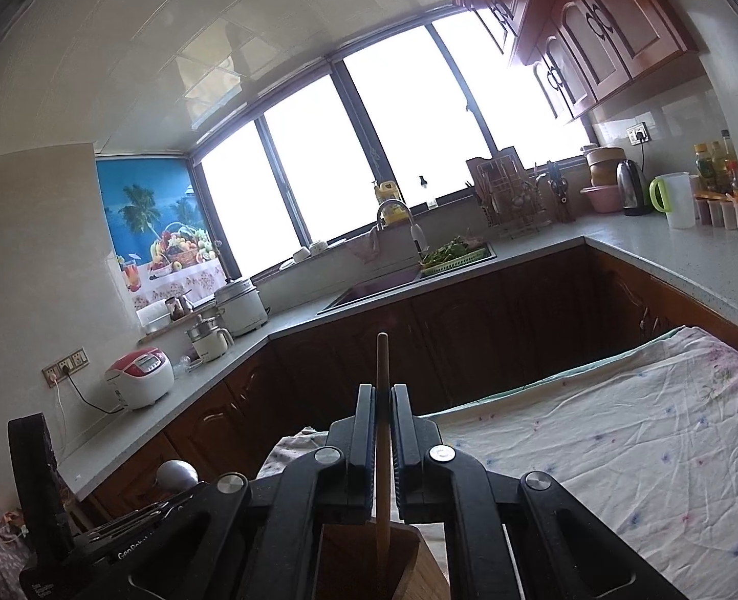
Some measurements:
how far is point (549, 419) from point (203, 356) in real life
(in meters) A rough figure will do. Answer in JSON.

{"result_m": 1.5}

Measure the straight-line distance from point (324, 246) to point (392, 188). (in meters) A rough figure will do. Answer in JSON.

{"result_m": 0.6}

Is point (549, 419) at a shallower depth than point (324, 246)? Answer in JSON.

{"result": true}

depth from camera for point (203, 356)
(in meters) A rough figure will do. Answer in JSON.

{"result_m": 1.4}

Could you check which is nearer to the camera, point (402, 373) or point (308, 188)? Answer in JSON.

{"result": "point (402, 373)"}

Point (268, 293) to point (402, 373), how far? (in meters) A rough figure will do. Answer in JSON.

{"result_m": 1.2}

